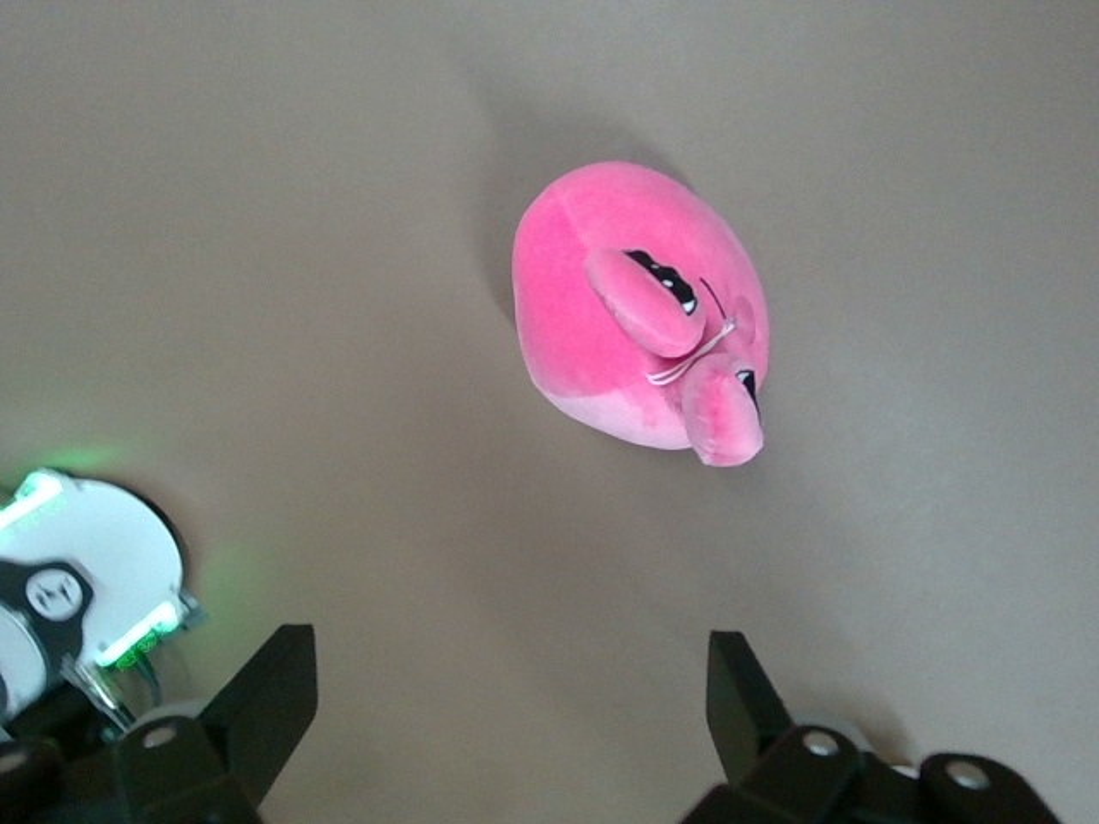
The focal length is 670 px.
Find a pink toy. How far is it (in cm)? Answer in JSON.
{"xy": [639, 292], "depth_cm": 28.9}
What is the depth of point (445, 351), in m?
0.514
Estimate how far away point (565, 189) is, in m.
0.365
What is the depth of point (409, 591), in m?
0.603
